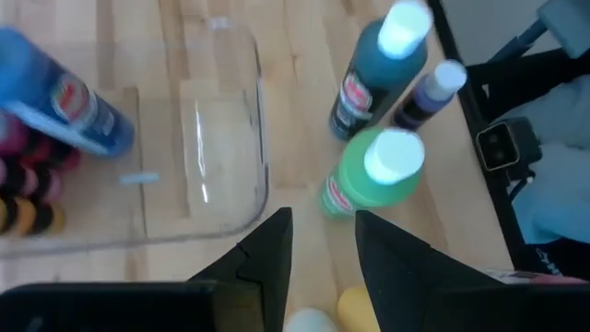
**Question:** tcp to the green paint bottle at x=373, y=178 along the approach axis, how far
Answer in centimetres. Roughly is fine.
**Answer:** Looks like 6 centimetres.

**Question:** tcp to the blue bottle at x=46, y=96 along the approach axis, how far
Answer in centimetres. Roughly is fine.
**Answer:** Looks like 11 centimetres.

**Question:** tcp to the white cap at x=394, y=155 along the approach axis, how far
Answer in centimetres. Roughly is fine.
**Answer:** Looks like 5 centimetres.

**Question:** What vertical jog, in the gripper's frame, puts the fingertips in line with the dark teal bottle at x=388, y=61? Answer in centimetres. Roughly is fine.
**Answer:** You'd move 5 centimetres up.

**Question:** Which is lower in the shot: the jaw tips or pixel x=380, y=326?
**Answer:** Pixel x=380, y=326 is lower in the shot.

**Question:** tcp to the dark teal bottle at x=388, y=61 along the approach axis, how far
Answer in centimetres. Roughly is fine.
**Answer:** Looks like 12 centimetres.

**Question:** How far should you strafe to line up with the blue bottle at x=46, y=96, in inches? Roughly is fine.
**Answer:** That's 7 inches to the left.

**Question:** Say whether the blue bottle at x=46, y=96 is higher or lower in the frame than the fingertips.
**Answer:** The blue bottle at x=46, y=96 is higher in the frame.

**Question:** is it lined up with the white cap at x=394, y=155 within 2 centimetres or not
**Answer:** No.

